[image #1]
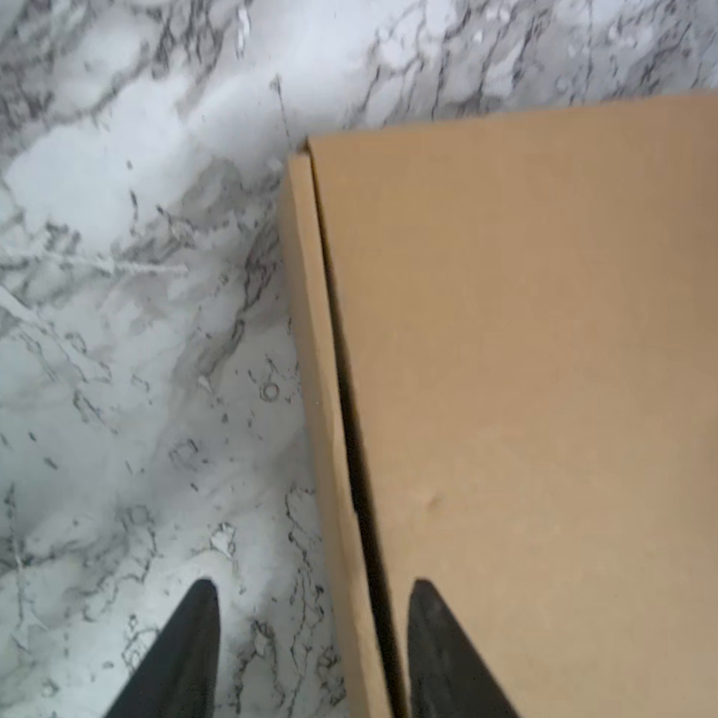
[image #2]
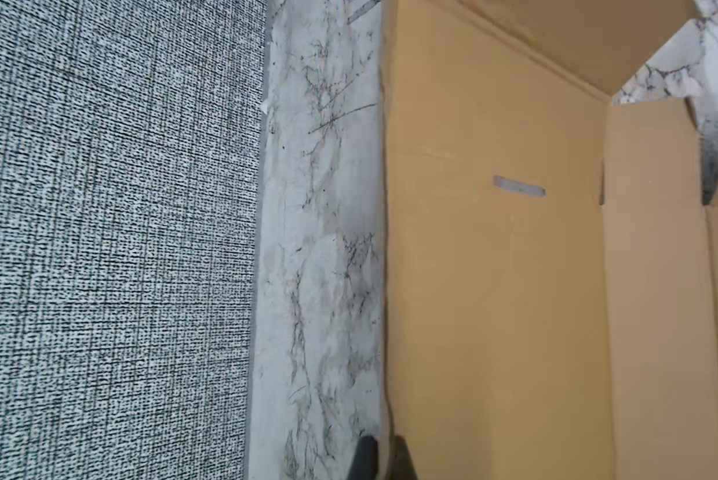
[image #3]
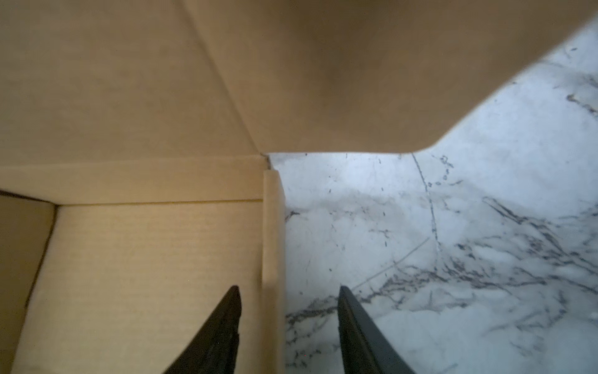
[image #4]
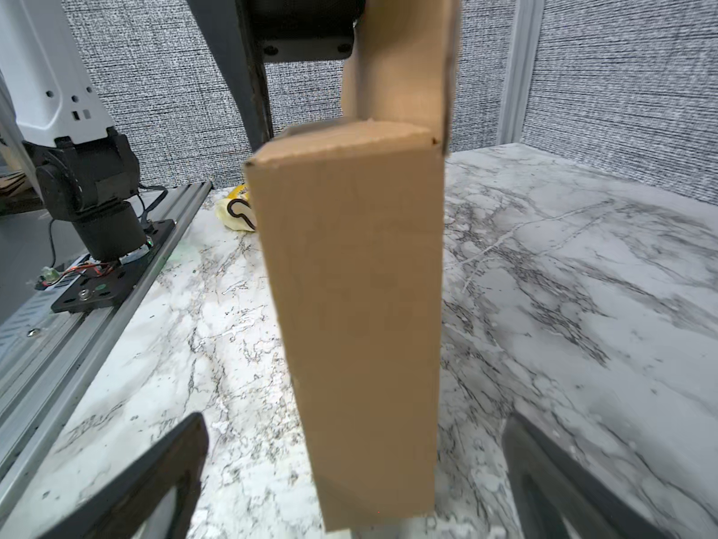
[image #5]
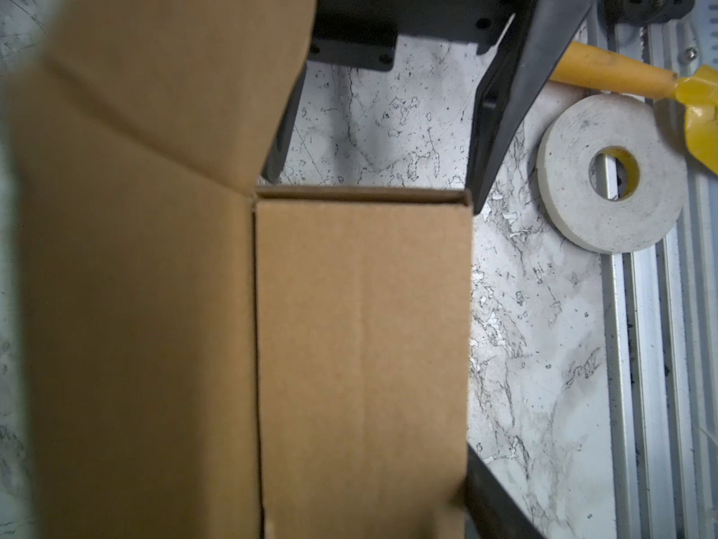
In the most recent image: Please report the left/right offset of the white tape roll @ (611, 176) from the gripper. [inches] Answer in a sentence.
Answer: The side-to-side move that centers the gripper on the white tape roll @ (611, 176) is 8.4 in to the right.
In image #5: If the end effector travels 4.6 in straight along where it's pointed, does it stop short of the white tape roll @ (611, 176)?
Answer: Yes.
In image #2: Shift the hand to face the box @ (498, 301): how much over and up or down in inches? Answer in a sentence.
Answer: Getting the TCP in line with the box @ (498, 301) takes 1.9 in to the right and 0.0 in up.
